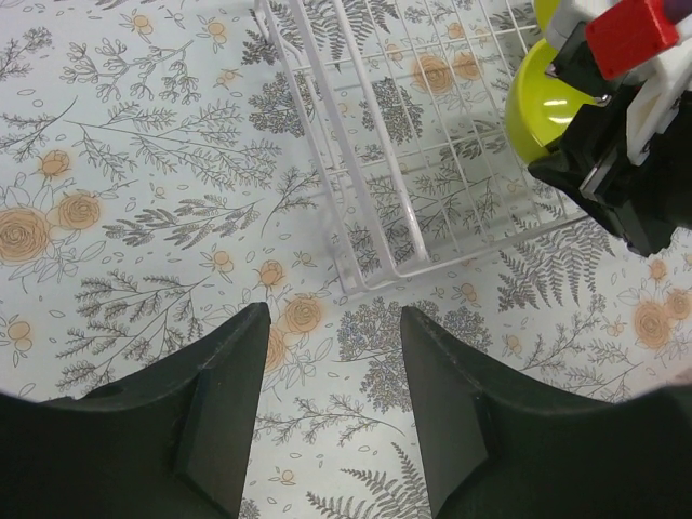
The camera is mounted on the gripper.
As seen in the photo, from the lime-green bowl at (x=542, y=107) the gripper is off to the left.
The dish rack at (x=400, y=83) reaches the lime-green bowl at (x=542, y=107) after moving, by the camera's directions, 9.8 centimeters right, 4.4 centimeters down and 6.4 centimeters back.
